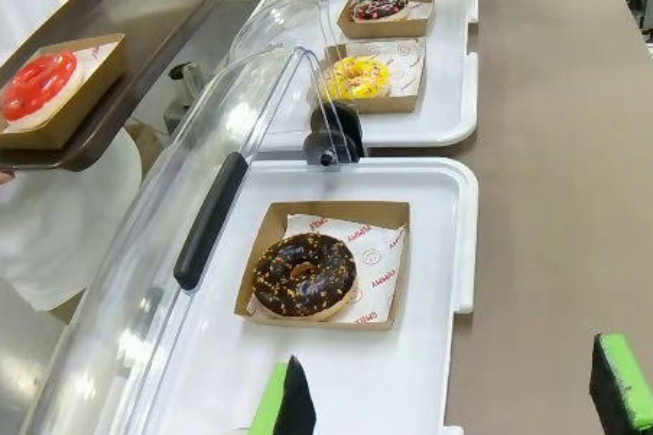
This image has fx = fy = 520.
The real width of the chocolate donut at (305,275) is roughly 91mm.
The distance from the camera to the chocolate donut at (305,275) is 451mm.
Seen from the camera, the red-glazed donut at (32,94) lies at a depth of 355mm.
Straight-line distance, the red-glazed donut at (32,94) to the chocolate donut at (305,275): 288mm.
